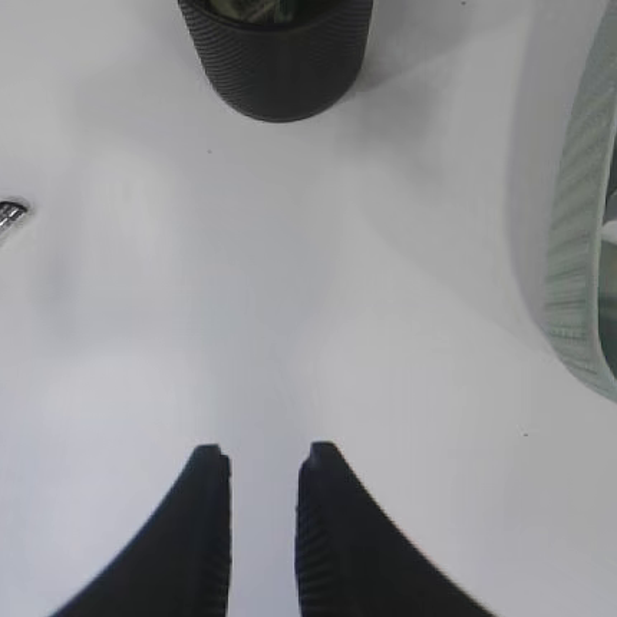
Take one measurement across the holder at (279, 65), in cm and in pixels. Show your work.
True span ≈ 7.2 cm
Opposite edges: (201, 61), (363, 61)
Span in pixels = 363 − 201 = 162 px
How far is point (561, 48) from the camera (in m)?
0.324
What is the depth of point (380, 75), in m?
0.330
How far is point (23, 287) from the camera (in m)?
0.342
